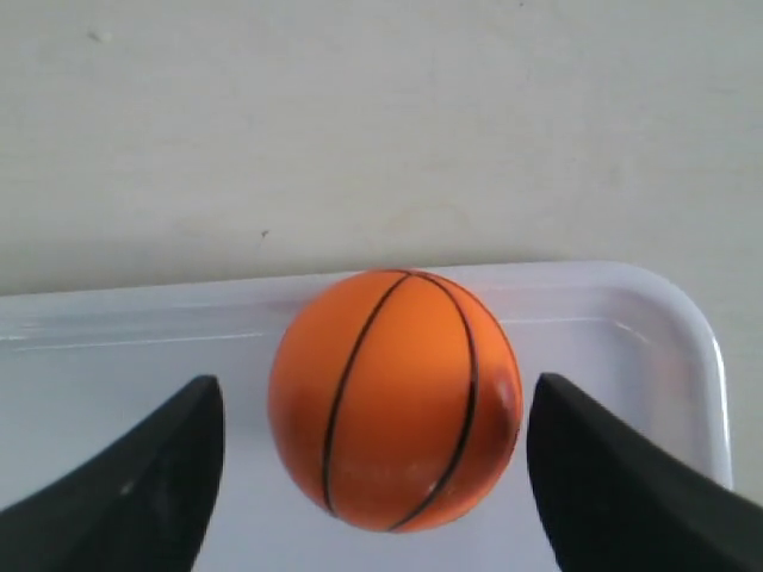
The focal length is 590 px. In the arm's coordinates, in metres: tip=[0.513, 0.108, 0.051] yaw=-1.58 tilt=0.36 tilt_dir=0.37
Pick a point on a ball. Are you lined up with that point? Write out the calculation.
Ball: pixel (396, 399)
Going straight down, the gripper lands at: (377, 418)
Offset right in the image ≈ 0.004 m
Offset up in the image ≈ 0.005 m
Image right, in the arm's axes = (cos(yaw), sin(yaw)) = (cos(-1.58), sin(-1.58)) = (-0.009, -1.000)
Image up, in the arm's axes = (-sin(yaw), cos(yaw)) = (1.000, -0.009)
Move = offset right × image right + offset up × image up = 0.004 × (-0.009, -1.000) + 0.005 × (1.000, -0.009) = (0.005, -0.004) m
Target = tip + move = (0.513, 0.108) + (0.005, -0.004) = (0.518, 0.104) m
Length of the move = √(0.005² + (-0.004)²) = 0.006 m
Lined up (within 0.02 m)? 0.006 < 0.02, so yes
